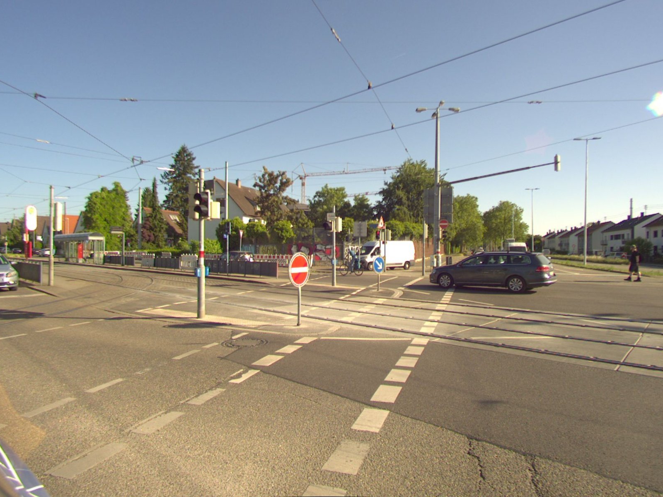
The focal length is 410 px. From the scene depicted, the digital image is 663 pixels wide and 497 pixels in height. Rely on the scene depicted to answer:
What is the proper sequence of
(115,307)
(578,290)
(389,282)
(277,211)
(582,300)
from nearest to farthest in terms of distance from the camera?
(115,307)
(582,300)
(578,290)
(389,282)
(277,211)

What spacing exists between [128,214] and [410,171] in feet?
167

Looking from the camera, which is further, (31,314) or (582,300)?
(582,300)

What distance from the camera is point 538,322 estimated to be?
28.4 feet

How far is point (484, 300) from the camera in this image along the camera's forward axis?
13.1 m

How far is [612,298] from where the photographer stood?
13.1m

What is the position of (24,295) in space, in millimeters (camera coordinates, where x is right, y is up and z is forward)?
(-10666, -1581, 14299)

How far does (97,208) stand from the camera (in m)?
69.3

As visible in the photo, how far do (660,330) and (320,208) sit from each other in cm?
6900

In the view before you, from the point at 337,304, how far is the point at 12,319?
25.8ft

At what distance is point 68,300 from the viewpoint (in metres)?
13.0

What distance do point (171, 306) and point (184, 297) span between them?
3.06 meters

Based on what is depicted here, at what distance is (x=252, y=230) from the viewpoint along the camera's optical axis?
131 ft

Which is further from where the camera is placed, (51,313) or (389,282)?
(389,282)

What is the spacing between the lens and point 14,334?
7528 mm

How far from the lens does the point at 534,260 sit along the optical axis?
1491 cm

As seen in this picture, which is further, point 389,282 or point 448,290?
point 389,282

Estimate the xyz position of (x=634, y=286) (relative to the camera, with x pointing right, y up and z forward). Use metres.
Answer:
(12.67, -1.55, 17.38)

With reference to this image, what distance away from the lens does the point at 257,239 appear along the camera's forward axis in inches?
1576

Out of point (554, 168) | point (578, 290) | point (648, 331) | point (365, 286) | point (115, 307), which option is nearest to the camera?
point (648, 331)

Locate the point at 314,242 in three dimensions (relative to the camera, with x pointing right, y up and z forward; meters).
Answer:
(-1.64, 0.52, 38.98)

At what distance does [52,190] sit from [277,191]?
28888mm

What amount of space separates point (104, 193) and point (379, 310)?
75.6 metres
